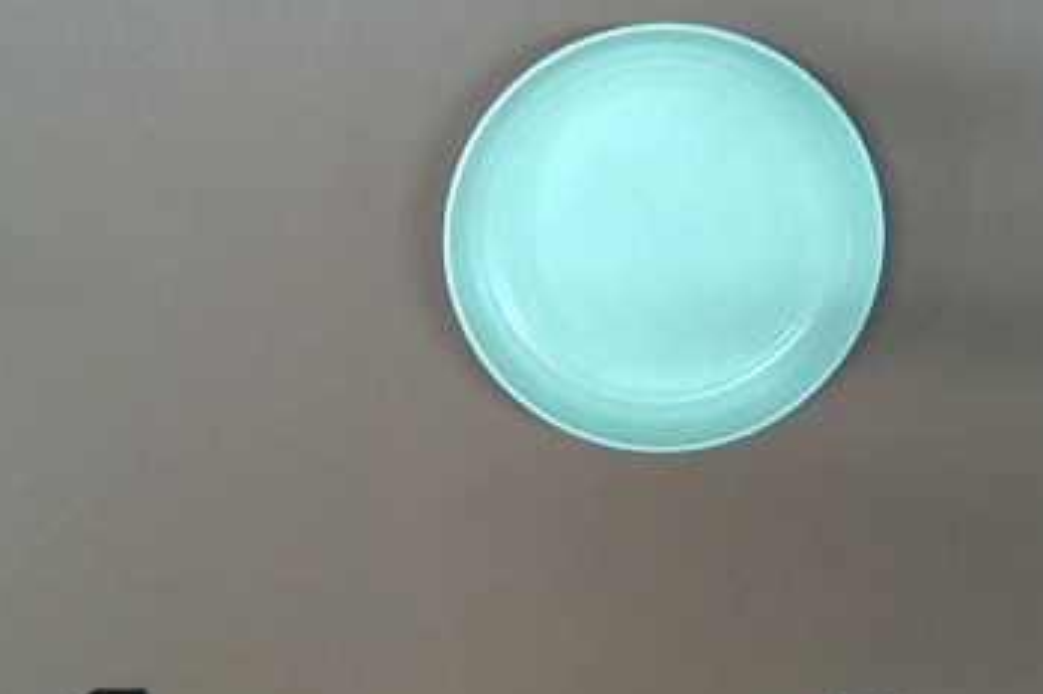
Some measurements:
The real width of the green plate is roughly 20.1cm.
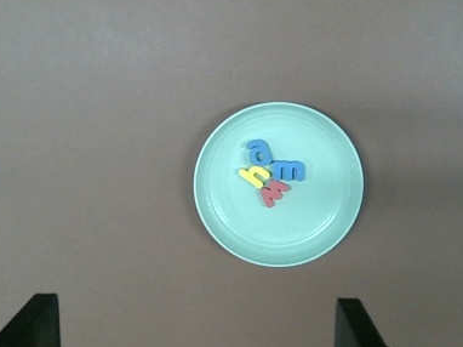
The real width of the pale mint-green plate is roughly 20.0cm.
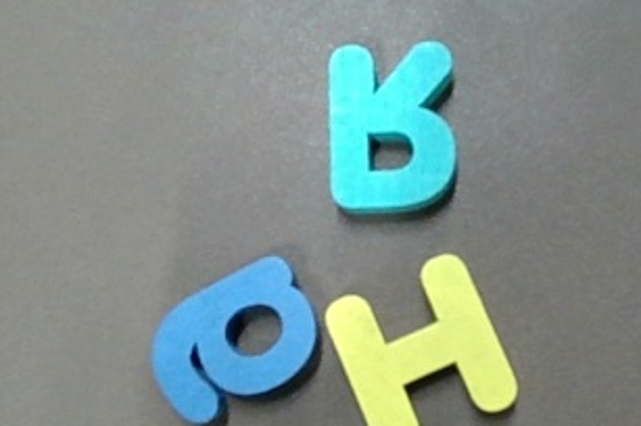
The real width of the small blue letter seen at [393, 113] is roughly 2.4cm.
